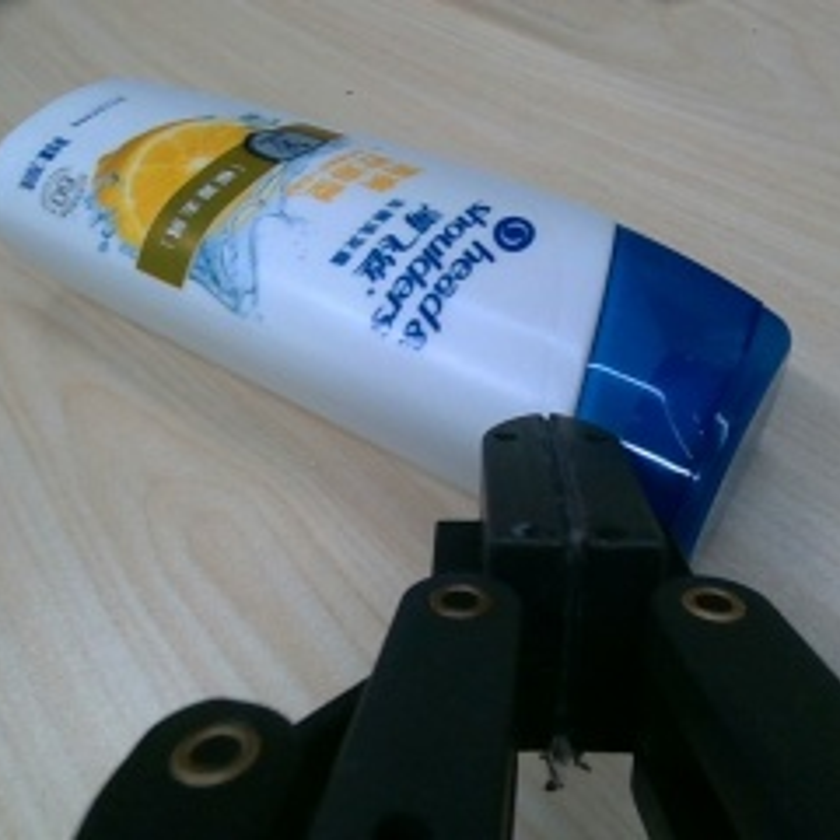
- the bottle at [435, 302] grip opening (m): 0.052
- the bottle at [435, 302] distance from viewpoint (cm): 12.2
